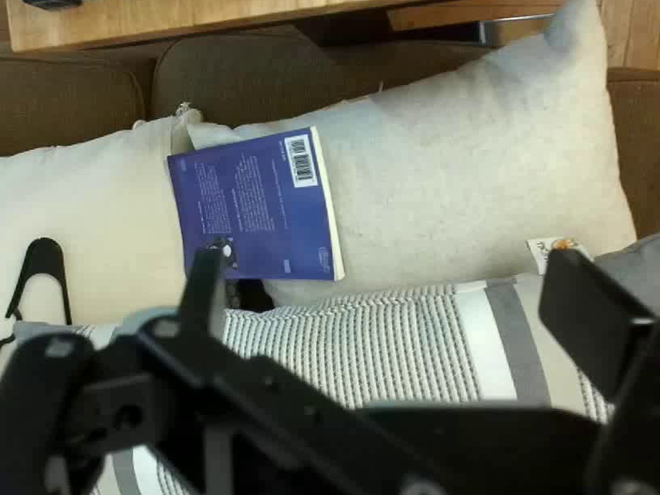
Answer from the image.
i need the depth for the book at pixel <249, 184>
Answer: It's about 65.4 centimeters away.
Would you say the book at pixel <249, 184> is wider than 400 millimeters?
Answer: no
